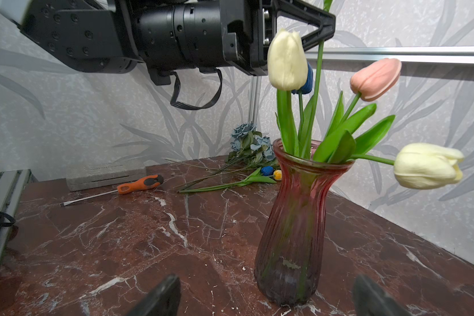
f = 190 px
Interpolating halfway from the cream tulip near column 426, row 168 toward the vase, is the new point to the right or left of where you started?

Left

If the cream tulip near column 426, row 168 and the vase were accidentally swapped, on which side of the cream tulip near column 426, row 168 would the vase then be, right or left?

Right

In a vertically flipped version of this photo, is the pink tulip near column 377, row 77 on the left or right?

Right

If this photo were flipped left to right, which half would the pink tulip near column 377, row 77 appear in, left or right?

Left

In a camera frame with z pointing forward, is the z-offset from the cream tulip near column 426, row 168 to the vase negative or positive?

Positive

